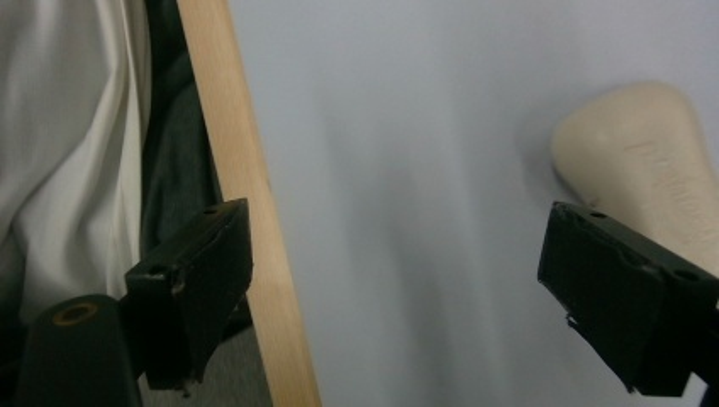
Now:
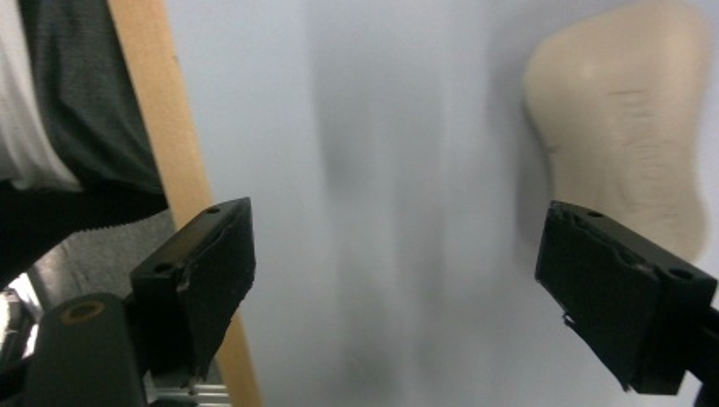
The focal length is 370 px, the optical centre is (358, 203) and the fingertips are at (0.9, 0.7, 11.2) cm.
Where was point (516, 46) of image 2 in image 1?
[539, 132]
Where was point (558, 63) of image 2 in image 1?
[576, 134]
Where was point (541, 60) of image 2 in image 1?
[561, 135]
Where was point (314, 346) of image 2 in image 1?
out of view
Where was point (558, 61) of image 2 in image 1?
[575, 133]
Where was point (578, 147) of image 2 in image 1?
[618, 197]
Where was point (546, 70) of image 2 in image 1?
[567, 141]
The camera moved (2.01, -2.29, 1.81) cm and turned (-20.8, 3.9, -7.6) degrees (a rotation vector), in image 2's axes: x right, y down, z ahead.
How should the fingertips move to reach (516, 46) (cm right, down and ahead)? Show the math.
Match in image 1: (539, 132)
Lens distortion: small
Without the rotation = (539, 132) rotated by (20.8, -3.9, 7.6) degrees = (549, 8)
Parallax in y = 8 - 46 = -38 px
Pixels from centre = 8 - 203 = -195 px
Depth = (focal length × move down - pixels from centre × move ahead) / parallax = (370 × (-2.29) - (-195) × 1.81) / (-38) = (-847.3 - (-352.95)) / (-38) = -494.35 / (-38) = 13.0 cm
Right of the camera = (x - centre x) × depth / focal length = (516 - 358) × 13.0 / 370 = 5.6 cm
Down from the camera = (y - centre y) × depth / focal length = (46 - 203) × 13.0 / 370 = -5.5 cm
From the fingertips = (right, down, depth) - fingertips = (5.6, -5.5, 13.0) - (0.9, 0.7, 11.2) = (4.7, -6.2, 1.8) cm
Between the fingers? no
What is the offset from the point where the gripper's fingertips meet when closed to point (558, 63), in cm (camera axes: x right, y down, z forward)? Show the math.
Match in image 1: (576, 134)
Lens distortion: small
Without the rotation = (576, 134) rotated by (20.8, -3.9, 7.6) degrees = (586, 17)
Parallax in y = 17 - 63 = -46 px
Pixels from centre = 17 - 203 = -186 px
Depth = (focal length × move down - pixels from centre × move ahead) / parallax = (370 × (-2.29) - (-186) × 1.81) / (-46) = (-847.3 - (-336.66)) / (-46) = -510.64 / (-46) = 11.1 cm
Right of the camera = (x - centre x) × depth / focal length = (558 - 358) × 11.1 / 370 = 6.0 cm
Down from the camera = (y - centre y) × depth / focal length = (63 - 203) × 11.1 / 370 = -4.2 cm
From the fingertips = (right, down, depth) - fingertips = (6.0, -4.2, 11.1) - (0.9, 0.7, 11.2) = (5.1, -4.9, -0.1) cm
Between the fingers? no
